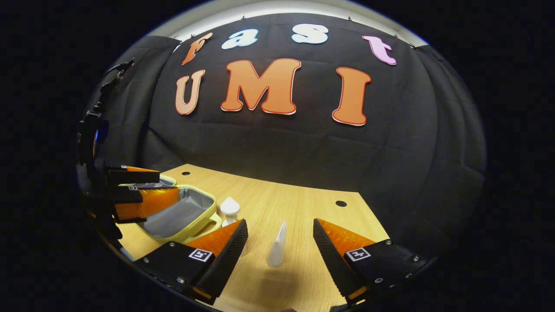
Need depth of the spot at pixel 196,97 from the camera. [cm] Its depth is about 59.9 cm.
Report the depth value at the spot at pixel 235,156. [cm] Roughly 69.1 cm.
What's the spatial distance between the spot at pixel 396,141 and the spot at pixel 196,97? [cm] I'd say 107.6 cm.
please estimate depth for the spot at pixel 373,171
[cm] That's 57.1 cm.
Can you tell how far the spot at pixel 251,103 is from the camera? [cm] Depth: 56.4 cm.
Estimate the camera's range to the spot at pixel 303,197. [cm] Roughly 58.9 cm.
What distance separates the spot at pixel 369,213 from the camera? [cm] Depth: 45.4 cm.
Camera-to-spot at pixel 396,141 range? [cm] That's 48.7 cm.
